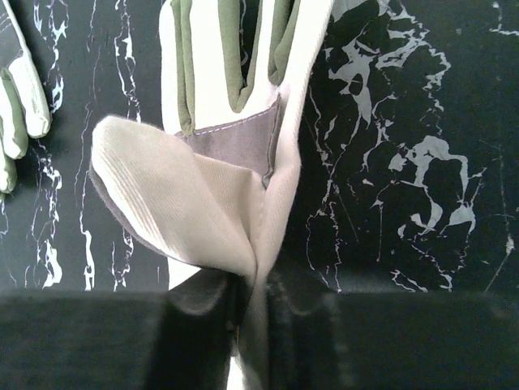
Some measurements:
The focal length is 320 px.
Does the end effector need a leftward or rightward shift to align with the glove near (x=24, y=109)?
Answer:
left
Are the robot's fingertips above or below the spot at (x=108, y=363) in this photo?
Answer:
above
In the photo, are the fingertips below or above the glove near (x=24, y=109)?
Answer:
below
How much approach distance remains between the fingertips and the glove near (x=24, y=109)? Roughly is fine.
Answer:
approx. 155 millimeters
